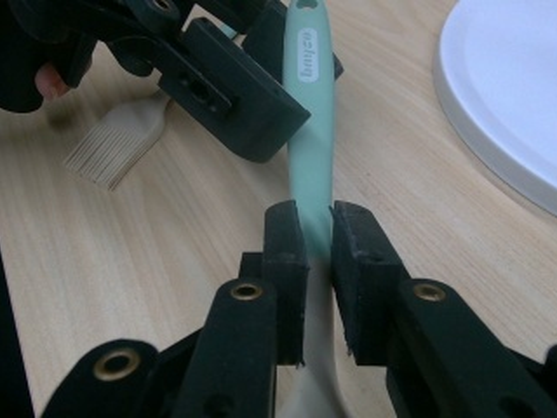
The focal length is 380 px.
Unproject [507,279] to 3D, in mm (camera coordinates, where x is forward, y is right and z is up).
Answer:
(137, 84, -26)

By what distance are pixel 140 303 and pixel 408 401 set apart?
4.33 inches

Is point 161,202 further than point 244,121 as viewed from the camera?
Yes

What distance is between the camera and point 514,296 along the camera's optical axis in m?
0.133

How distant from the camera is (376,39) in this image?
0.222 meters

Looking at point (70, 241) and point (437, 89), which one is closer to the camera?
point (70, 241)

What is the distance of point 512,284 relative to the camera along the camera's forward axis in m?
0.135

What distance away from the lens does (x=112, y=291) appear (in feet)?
0.487

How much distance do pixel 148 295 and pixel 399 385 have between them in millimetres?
106

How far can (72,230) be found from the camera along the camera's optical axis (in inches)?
6.55

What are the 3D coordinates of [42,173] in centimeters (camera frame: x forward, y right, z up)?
(18.7, -11.7, 1.8)

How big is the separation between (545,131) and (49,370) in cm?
21.7

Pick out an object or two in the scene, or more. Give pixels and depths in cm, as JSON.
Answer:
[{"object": "beige bristle brush", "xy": [117, 138], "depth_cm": 18.6}]

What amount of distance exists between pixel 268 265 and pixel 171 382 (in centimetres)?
2.5

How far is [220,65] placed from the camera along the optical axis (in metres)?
0.101

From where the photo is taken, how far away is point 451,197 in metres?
0.158

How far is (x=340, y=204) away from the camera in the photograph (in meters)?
0.092

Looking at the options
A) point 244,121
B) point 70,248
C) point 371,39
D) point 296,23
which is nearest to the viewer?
point 244,121
